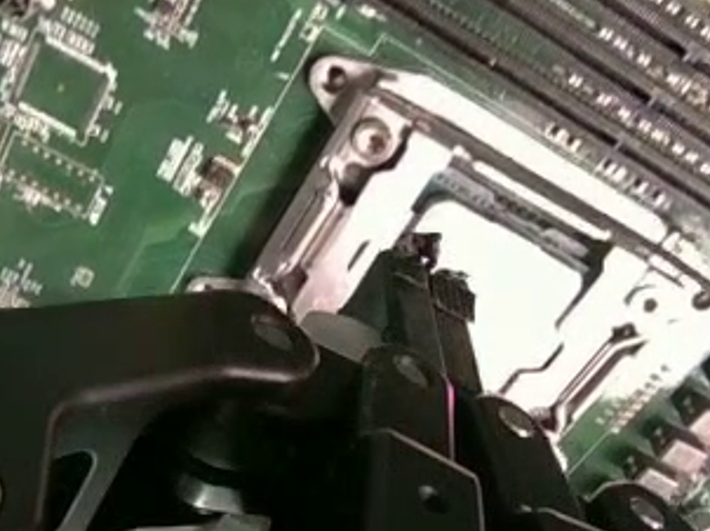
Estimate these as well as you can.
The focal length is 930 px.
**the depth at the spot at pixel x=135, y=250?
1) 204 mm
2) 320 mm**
1) 204 mm

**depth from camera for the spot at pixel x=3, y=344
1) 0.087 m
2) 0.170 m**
1) 0.087 m

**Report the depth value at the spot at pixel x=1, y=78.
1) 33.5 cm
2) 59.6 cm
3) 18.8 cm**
3) 18.8 cm

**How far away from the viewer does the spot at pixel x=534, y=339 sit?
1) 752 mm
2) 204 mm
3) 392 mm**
2) 204 mm

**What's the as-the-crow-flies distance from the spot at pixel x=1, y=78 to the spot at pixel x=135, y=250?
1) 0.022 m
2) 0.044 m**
2) 0.044 m

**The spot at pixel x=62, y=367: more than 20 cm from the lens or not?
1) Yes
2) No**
2) No

